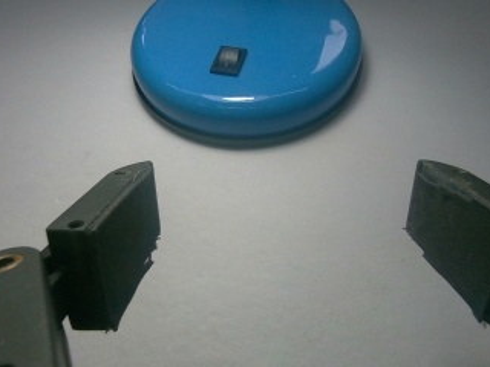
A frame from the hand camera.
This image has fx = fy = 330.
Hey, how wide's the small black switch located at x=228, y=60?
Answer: 0.015 metres
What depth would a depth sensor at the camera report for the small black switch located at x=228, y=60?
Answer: 0.178 metres
